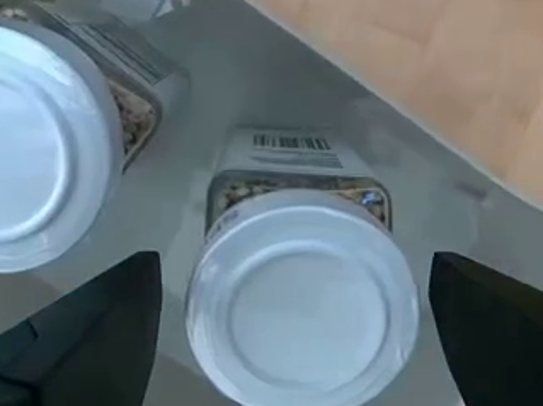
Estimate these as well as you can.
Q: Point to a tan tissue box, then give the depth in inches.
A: no tan tissue box visible
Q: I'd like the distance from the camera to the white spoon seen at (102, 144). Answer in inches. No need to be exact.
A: no white spoon visible
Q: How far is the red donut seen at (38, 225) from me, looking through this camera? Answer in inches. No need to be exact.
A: red donut not visible
